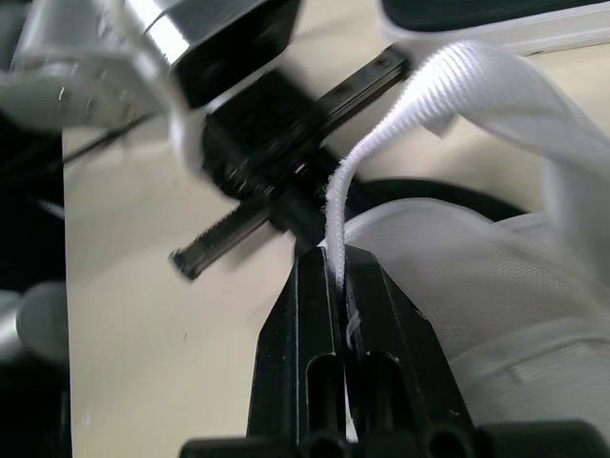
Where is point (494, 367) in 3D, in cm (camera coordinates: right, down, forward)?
(4.5, 3.3, 8.8)

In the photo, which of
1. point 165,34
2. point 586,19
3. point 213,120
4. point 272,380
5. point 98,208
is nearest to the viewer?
point 272,380

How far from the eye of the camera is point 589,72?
0.584ft

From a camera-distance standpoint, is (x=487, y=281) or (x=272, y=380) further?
(x=487, y=281)

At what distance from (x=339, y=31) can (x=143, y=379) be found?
23.4 centimetres

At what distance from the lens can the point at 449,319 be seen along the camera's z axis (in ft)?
0.320

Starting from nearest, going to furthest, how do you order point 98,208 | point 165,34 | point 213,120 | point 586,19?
point 165,34 < point 213,120 < point 586,19 < point 98,208

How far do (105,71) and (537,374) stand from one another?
0.195m

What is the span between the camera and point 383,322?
0.217 ft

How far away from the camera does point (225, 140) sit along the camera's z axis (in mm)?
131

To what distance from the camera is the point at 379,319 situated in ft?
0.219

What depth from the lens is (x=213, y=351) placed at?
0.168 m

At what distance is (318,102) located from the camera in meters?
0.139

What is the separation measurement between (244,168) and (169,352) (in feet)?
0.331

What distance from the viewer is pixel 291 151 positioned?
134 mm

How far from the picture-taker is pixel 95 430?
0.167m

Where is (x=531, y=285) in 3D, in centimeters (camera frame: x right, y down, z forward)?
(6.1, 1.5, 10.0)

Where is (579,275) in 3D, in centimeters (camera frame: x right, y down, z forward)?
(7.6, 1.3, 10.3)

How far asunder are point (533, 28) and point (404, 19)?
6.3 cm

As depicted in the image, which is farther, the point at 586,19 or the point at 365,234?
the point at 586,19

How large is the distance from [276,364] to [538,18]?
0.201m

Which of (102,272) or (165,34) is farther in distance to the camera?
(102,272)

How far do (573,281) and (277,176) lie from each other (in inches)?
3.78
